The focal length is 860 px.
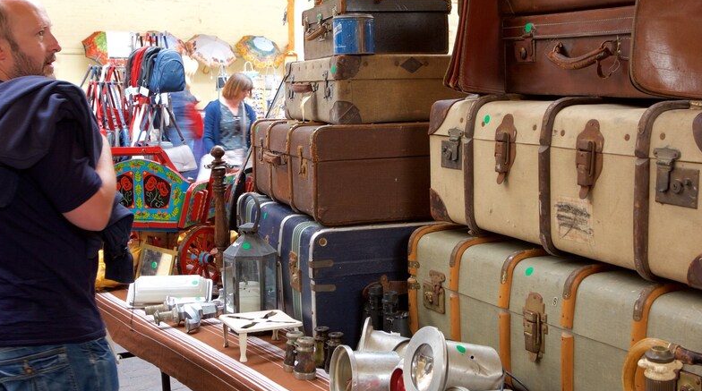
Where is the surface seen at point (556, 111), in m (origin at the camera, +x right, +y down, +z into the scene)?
(0.56, -0.23, 2.33)

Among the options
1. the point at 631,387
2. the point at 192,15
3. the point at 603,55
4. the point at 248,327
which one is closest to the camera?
the point at 631,387

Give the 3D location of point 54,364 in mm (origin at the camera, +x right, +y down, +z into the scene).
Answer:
(-751, 428, 2200)

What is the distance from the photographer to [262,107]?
495 inches

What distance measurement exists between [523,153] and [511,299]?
0.41 metres

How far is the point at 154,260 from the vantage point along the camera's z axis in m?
4.27

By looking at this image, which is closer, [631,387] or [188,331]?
[631,387]

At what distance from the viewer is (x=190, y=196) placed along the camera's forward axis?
425 cm

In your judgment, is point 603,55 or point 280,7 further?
point 280,7

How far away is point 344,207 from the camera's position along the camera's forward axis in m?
3.11

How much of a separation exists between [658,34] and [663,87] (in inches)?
5.0

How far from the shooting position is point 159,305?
3673 mm

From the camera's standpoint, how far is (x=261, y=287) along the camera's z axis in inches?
134

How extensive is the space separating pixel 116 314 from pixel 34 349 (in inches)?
65.9

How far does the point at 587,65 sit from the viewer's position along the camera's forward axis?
2.38m

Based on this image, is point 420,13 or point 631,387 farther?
point 420,13

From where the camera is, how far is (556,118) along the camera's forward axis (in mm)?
2323

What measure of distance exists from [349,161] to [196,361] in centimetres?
91

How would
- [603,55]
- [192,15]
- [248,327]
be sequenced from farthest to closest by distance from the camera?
[192,15] → [248,327] → [603,55]

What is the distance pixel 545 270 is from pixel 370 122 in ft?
3.61

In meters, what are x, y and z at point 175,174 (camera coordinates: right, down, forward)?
(-0.87, -0.10, 4.28)

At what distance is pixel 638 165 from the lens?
2.03 metres

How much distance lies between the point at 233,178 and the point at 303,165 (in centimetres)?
124
